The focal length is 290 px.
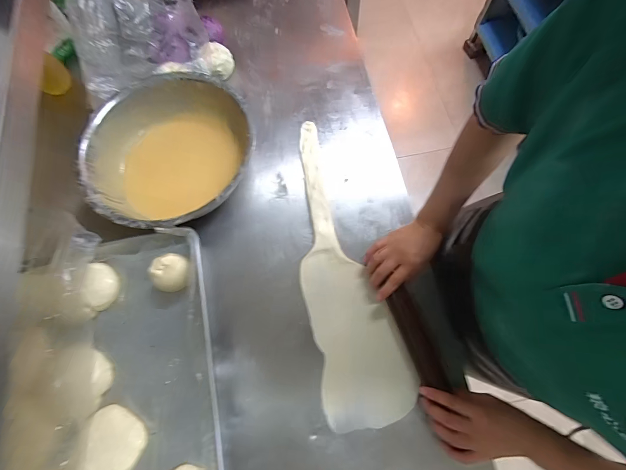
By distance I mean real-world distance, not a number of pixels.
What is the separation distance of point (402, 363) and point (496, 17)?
1931mm

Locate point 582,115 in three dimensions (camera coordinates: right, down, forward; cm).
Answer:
(18.6, -8.2, 20.2)

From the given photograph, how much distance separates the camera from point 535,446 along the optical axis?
1.248 ft

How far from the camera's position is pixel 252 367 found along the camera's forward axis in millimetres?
500

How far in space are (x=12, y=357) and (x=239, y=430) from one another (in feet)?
1.35

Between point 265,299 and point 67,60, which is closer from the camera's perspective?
point 265,299

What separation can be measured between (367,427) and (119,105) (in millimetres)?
743

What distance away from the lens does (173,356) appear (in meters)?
0.51

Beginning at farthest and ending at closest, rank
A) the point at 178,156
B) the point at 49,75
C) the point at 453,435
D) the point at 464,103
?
1. the point at 464,103
2. the point at 49,75
3. the point at 178,156
4. the point at 453,435

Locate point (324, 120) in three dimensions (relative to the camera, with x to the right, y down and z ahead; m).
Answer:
(0.025, -0.255, 0.652)

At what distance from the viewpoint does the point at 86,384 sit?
0.49 m

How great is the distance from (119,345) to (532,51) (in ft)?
2.23

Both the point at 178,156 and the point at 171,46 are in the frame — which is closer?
the point at 178,156

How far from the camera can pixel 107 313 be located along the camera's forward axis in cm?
52.7

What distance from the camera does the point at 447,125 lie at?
65.72 inches

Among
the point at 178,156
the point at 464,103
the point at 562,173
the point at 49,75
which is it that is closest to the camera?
the point at 562,173

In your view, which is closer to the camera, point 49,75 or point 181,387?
point 181,387

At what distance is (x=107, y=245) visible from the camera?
1.750ft

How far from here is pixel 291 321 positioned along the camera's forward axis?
1.703ft

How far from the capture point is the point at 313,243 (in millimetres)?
558

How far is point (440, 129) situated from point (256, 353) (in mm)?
1633

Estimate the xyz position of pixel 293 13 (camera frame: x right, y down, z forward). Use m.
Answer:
(-0.051, -0.590, 0.779)

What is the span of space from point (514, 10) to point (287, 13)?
57.27 inches
